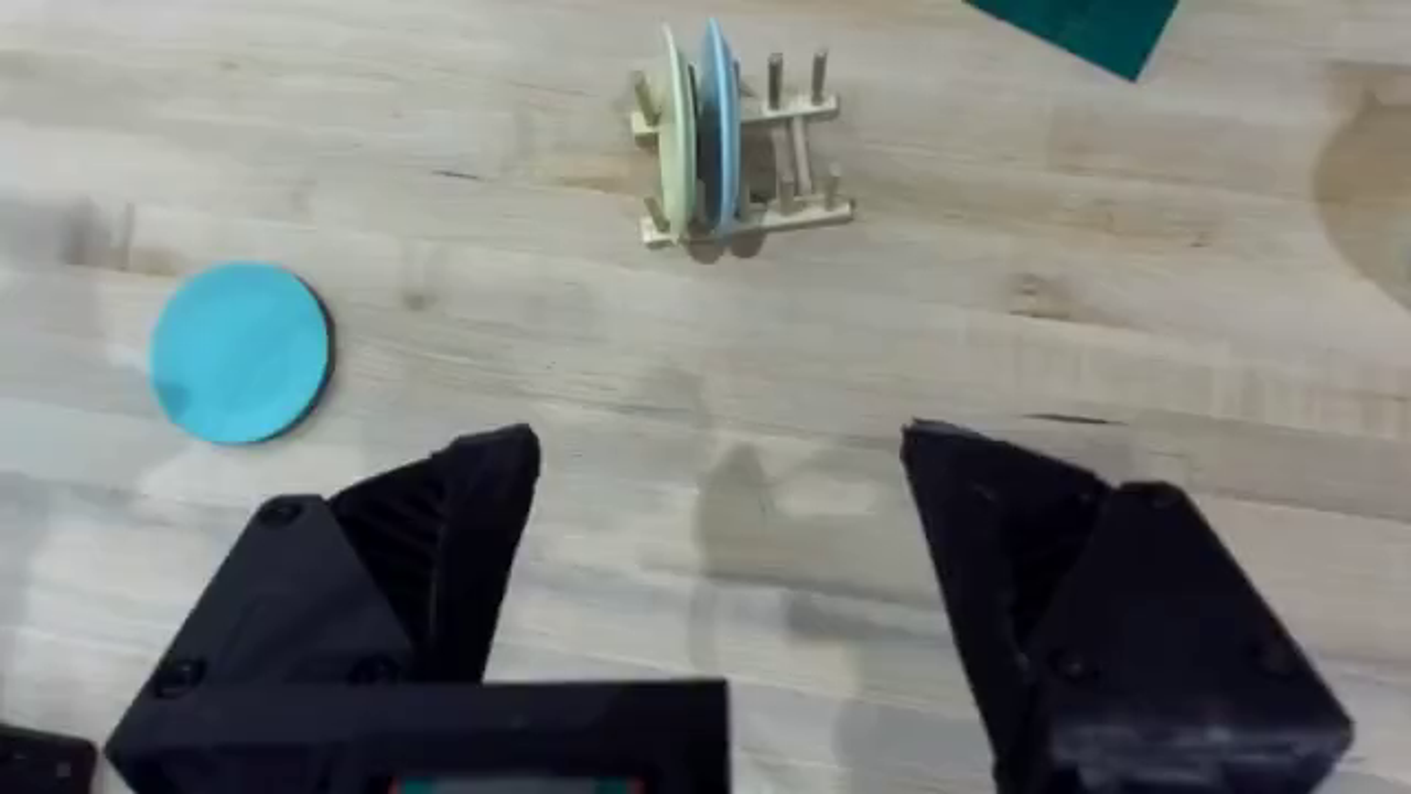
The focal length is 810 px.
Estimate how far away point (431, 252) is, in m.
0.511
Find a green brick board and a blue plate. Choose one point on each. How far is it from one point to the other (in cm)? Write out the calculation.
Green brick board: at (1105, 31), depth ≈ 49.8 cm
Blue plate: at (243, 340), depth ≈ 50.8 cm
Offset across the image ≈ 57.1 cm
Depth offset = 50.8 − 49.8 = 1.0 cm
Straight-line distance = √(offset across the image² + depth offset²) = √(57.1² + 1.0²) = 57.1 cm
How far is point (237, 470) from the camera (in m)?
0.504
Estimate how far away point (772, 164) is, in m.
0.501
